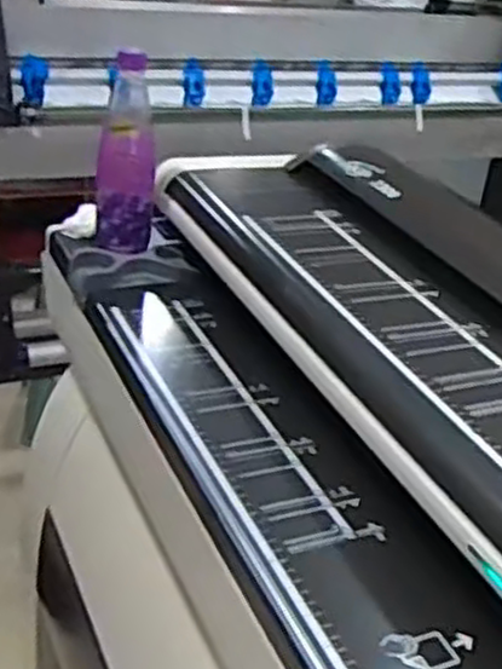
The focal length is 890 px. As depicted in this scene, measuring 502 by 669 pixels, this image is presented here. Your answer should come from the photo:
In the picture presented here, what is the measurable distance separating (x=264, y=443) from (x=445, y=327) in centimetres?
18.6

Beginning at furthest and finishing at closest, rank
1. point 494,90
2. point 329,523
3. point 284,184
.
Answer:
point 494,90 → point 284,184 → point 329,523

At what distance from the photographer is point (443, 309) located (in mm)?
793

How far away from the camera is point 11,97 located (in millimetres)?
2008

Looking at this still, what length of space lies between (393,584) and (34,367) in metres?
1.873

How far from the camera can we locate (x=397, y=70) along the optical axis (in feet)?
7.372

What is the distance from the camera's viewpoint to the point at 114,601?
104.7cm

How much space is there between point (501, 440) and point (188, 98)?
1.629 m

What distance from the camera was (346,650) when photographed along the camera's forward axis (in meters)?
0.559

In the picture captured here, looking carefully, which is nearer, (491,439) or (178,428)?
(491,439)

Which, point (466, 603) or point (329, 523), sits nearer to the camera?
point (466, 603)

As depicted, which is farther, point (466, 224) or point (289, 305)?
point (466, 224)

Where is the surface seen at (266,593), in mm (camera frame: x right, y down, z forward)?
(11, 178, 613)

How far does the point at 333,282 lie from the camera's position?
2.748 ft

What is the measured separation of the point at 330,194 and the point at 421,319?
1.009 feet

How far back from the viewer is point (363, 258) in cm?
88.0

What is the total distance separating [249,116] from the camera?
2.150 metres

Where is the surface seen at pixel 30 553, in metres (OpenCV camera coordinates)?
(-0.343, 0.341, 1.392)

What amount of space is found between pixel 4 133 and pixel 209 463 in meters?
1.631

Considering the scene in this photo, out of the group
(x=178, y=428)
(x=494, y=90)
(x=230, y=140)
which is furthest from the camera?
(x=494, y=90)

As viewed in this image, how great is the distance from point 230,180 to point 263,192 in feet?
0.156

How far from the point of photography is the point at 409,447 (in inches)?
25.18

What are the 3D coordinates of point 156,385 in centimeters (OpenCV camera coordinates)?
(-8.8, 4.7, 83.3)
